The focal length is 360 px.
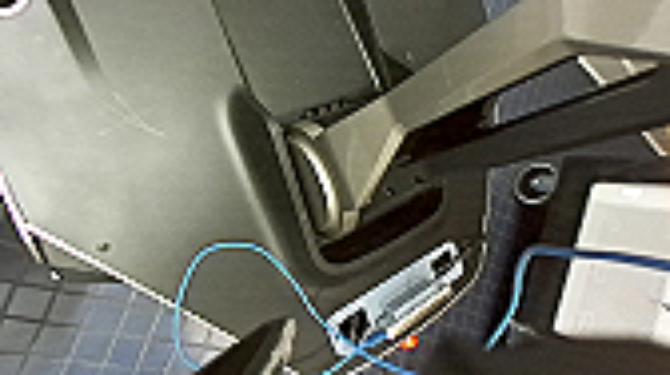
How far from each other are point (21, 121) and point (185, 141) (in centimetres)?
12.6

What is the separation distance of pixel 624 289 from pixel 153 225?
0.944m

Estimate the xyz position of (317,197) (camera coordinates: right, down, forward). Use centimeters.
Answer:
(-1.3, 0.1, 34.5)

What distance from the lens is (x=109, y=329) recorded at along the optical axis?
59.2cm

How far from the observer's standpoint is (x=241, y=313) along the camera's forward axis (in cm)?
36.4

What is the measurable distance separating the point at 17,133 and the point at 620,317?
1.053 m

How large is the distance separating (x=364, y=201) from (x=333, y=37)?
0.254 meters

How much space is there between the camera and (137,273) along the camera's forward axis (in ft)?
1.059

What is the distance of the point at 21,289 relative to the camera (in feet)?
1.745

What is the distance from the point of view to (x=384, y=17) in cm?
46.1

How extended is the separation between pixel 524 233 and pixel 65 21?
1179 mm

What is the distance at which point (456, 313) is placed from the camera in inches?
38.78

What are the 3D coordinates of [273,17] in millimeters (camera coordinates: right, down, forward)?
(-69, -215, 429)

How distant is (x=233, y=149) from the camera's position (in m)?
0.366

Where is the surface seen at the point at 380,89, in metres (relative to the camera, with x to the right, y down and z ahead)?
(0.067, -0.143, 0.479)

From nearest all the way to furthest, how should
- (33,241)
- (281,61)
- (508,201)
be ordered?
(33,241) < (281,61) < (508,201)

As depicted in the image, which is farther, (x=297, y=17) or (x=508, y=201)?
(x=508, y=201)

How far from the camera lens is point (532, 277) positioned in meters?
0.941

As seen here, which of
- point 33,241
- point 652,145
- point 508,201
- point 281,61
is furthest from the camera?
point 652,145

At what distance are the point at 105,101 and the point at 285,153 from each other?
16.5cm

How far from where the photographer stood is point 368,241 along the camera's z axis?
436 mm

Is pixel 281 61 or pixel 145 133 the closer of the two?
pixel 145 133

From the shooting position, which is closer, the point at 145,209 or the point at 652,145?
the point at 145,209
